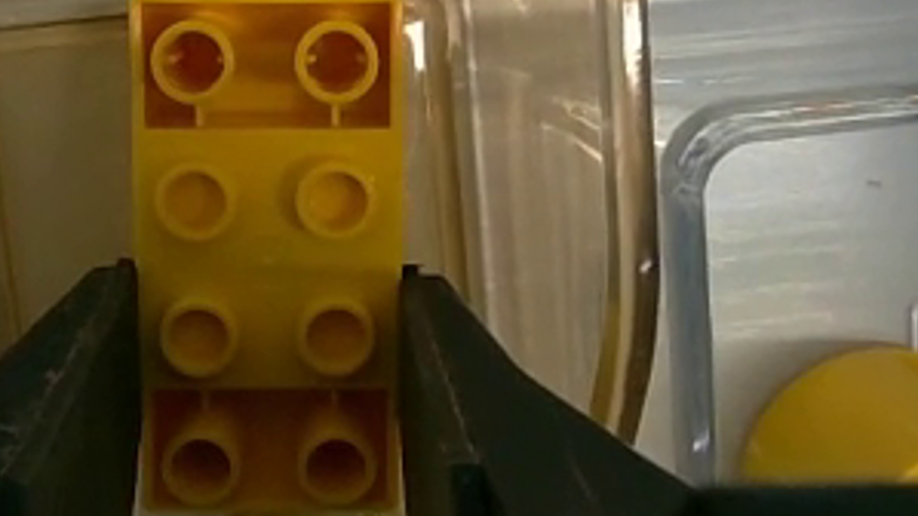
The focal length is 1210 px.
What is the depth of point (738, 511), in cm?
3.7
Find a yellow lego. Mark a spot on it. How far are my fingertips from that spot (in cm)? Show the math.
Where the fingertips would meet: pixel (273, 295), depth ≈ 14.9 cm
Yellow lego: pixel (265, 90), depth ≈ 13.8 cm
Forward = object depth - fingertip depth = 13.8 - 14.9 = -1.1 cm
Right of the fingertips ≈ 0.0 cm
Down from the fingertips ≈ -2.5 cm
Total distance = √(forward² + right² + down²) = √((-1.1)² + 0.0² + (-2.5)²) = 2.7 cm
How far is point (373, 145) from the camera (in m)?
0.137
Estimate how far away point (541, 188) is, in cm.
16.4
